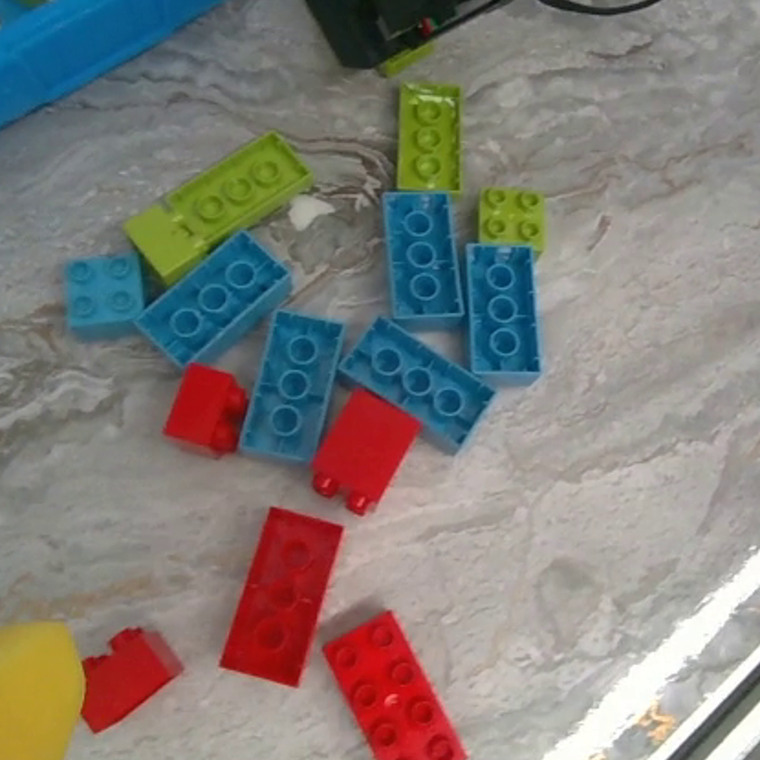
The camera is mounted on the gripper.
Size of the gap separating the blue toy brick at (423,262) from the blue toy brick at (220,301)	4.6 cm
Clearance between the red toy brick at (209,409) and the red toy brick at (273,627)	3.0 cm
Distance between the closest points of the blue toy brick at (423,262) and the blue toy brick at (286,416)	2.4 cm
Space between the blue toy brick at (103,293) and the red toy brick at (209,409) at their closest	3.8 cm
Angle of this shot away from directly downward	18 degrees
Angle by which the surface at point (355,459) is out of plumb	89 degrees
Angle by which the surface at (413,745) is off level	2 degrees
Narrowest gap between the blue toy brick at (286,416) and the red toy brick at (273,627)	1.8 cm
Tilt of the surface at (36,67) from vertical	4 degrees
